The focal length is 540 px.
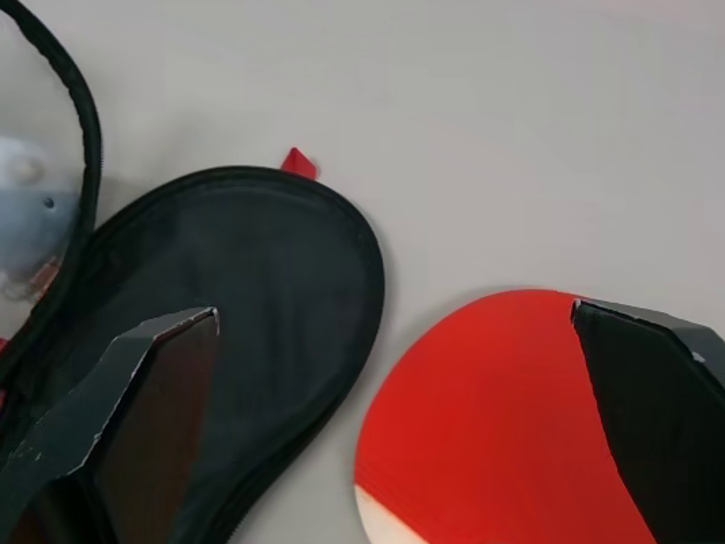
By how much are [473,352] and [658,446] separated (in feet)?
0.55

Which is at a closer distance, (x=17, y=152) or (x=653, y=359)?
(x=653, y=359)

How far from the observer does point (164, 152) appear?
1.069ft

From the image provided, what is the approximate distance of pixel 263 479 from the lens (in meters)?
0.22

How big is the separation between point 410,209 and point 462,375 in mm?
102

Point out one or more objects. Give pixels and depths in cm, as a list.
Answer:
- paddle (484, 434): 22.6 cm

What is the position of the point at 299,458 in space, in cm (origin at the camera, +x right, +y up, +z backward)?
(-2.7, -8.1, -23.2)

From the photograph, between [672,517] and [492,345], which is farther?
[492,345]

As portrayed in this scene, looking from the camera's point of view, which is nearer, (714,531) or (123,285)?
(714,531)

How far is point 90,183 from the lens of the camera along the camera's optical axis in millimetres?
303

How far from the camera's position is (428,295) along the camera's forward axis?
27.0 centimetres

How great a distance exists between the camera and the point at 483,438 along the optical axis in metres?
0.23

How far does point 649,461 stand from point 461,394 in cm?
15.6

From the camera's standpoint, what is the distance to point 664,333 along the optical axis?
79 millimetres

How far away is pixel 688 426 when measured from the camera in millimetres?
72

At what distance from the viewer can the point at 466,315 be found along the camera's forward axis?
0.25m

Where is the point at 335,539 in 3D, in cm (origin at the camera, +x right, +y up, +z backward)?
(-1.1, -10.6, -21.4)

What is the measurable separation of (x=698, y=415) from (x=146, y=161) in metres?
0.32
